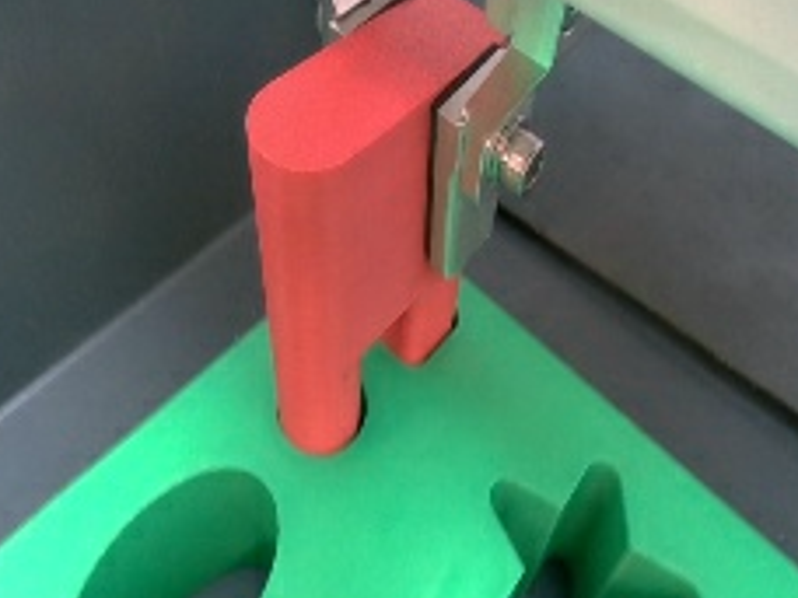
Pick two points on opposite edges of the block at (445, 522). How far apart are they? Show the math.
Physical span ≈ 19.4 cm
Endpoints: (29, 522), (743, 522)
Span in pixels = 743 - 29 = 714 px
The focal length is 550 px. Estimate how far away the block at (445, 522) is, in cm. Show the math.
Depth = focal length * physical span / span in pixels = 550 * 19.4 / 714 = 14.9 cm
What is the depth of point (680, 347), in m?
0.250
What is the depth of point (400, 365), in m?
0.175
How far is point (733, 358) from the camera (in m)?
0.235
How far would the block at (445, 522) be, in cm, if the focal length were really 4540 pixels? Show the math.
Depth = focal length * physical span / span in pixels = 4540 * 19.4 / 714 = 123.4 cm
